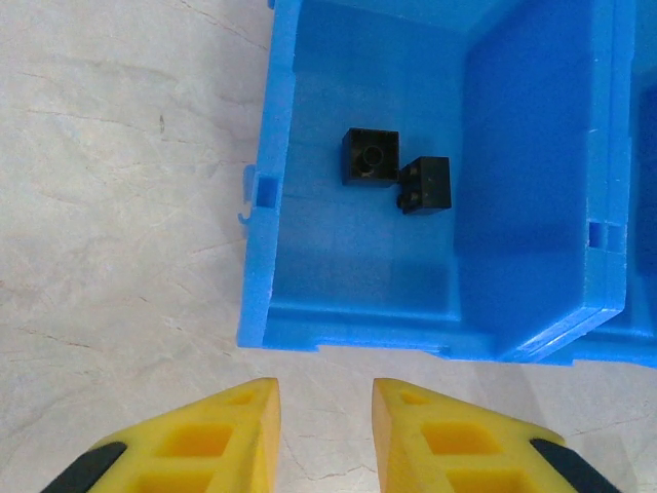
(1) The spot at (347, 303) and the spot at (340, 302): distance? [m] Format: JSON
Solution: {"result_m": 0.005}
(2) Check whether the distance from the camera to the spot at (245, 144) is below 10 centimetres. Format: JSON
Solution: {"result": false}
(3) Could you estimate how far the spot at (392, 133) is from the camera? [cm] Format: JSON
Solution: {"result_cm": 24.7}
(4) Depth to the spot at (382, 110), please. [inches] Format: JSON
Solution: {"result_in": 10.8}
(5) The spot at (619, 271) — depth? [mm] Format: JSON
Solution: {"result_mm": 173}
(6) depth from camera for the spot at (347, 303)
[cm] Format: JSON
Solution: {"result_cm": 25.7}
